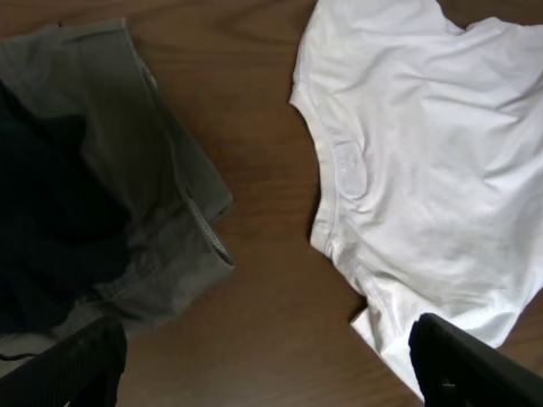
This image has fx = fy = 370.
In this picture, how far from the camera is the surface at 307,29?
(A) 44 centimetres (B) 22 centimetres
A
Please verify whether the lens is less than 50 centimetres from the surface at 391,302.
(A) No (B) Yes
B
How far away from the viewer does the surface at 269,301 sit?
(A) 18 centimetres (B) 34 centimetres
B
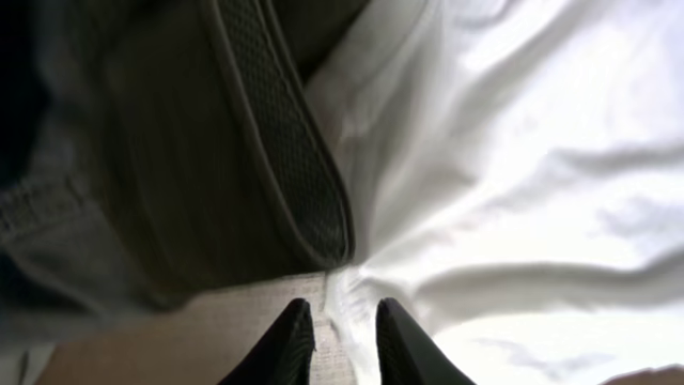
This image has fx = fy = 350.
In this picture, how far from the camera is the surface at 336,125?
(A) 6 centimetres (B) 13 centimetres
B
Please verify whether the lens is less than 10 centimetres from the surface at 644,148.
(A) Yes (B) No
B
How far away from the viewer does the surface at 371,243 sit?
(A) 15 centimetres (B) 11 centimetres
A
